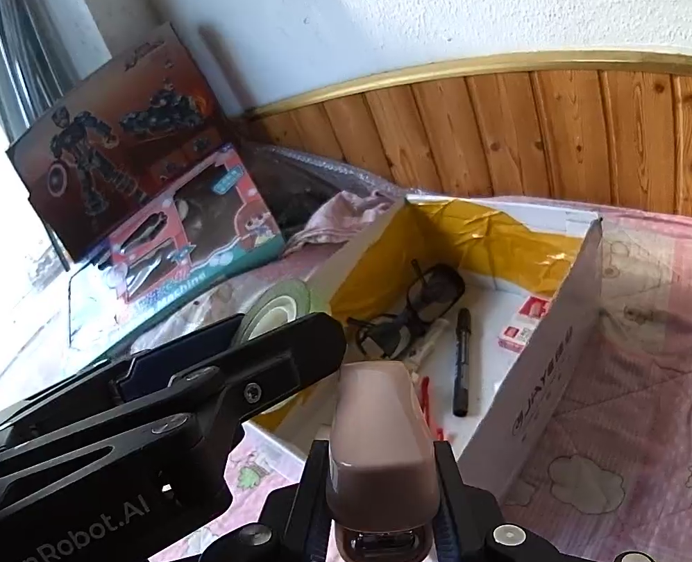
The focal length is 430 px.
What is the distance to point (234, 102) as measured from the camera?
851mm

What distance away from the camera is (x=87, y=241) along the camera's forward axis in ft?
2.636

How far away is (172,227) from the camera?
2.471ft

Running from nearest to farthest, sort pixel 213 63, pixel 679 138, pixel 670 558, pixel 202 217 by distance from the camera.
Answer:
pixel 670 558
pixel 679 138
pixel 202 217
pixel 213 63

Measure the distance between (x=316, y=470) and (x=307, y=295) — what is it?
6.7 cm

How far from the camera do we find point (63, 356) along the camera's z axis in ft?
2.163

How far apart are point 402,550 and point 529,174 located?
0.578m

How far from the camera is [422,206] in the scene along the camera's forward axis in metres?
0.467

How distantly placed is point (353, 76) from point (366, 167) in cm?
17.0

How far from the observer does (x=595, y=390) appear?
1.053 feet

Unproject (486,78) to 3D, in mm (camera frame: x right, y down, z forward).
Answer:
(180, -278, 507)

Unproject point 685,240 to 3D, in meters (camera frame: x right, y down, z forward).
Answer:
(0.423, -0.069, 0.416)

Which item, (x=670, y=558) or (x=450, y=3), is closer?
(x=670, y=558)

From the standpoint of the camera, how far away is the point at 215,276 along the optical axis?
2.134ft

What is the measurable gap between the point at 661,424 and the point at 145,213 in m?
0.889

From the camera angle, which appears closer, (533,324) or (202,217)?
(533,324)

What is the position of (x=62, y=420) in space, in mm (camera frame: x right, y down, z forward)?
(-96, 42, 114)

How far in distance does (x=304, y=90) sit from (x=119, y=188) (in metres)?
0.425

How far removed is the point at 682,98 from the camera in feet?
1.143

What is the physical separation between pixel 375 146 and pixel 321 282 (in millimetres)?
375

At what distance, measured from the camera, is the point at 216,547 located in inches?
2.70

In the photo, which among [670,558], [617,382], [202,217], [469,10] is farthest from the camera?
[202,217]

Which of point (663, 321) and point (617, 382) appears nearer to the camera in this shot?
point (617, 382)
